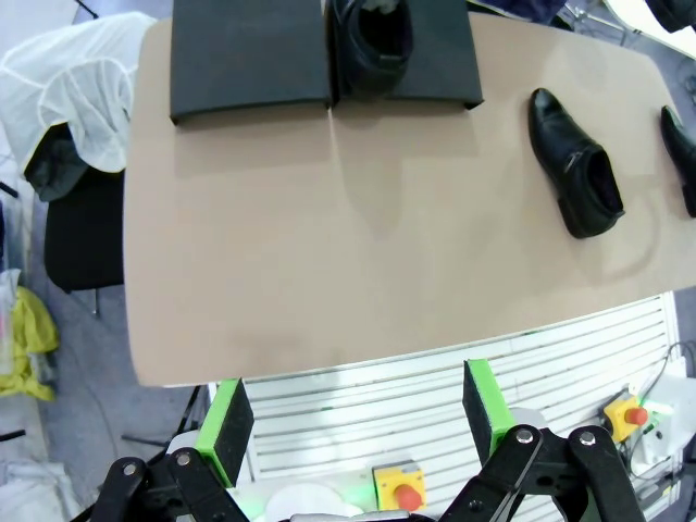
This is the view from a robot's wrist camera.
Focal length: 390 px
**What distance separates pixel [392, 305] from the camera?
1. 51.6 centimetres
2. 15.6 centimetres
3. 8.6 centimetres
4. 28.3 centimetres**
1

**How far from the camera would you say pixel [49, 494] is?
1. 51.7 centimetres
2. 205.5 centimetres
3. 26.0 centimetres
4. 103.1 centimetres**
4

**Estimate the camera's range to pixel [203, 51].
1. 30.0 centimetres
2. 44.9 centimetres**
2

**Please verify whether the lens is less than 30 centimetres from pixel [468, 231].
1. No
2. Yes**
1

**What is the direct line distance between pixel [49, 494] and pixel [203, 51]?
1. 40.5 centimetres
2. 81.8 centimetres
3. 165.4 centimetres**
3

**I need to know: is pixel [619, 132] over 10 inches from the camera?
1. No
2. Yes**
2

